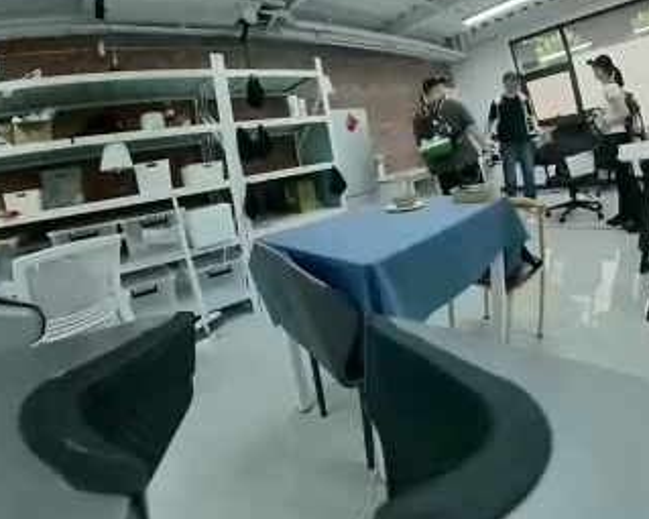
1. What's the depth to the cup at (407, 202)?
121 cm
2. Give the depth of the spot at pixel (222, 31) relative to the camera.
225 cm
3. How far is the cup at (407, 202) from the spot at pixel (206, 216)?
133 cm
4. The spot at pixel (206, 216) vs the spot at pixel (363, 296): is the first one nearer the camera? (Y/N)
N
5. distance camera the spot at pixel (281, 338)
196 cm
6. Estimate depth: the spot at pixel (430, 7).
306 cm
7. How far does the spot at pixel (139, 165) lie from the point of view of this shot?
177 cm
